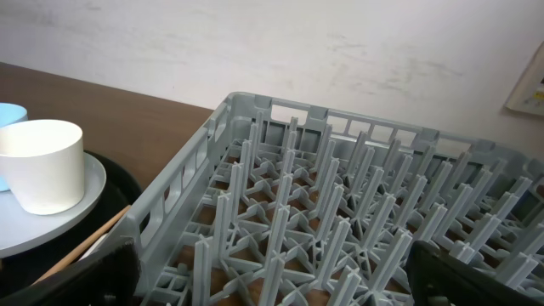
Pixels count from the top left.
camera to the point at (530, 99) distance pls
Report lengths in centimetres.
I'd estimate 50.3cm.
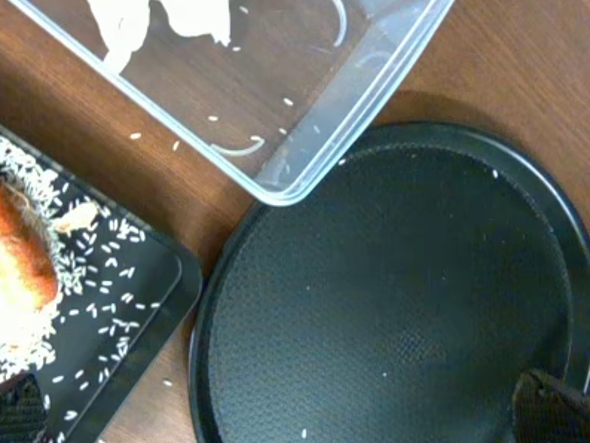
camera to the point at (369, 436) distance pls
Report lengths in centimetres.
I'd estimate 38.7cm.
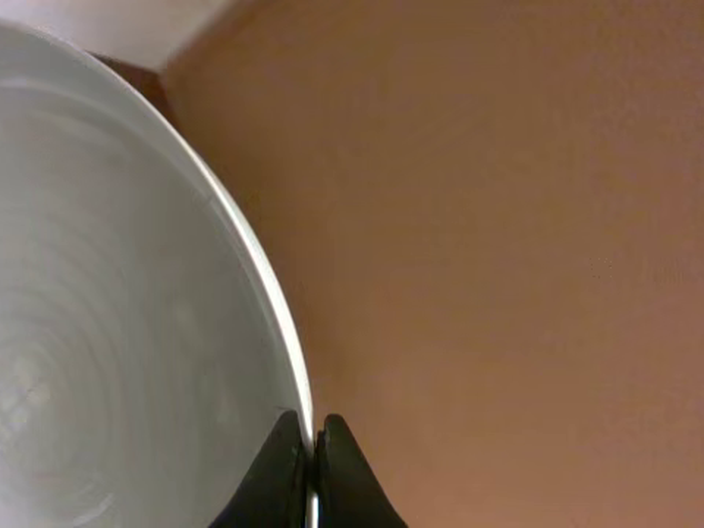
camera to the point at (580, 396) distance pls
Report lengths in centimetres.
I'd estimate 48.3cm.
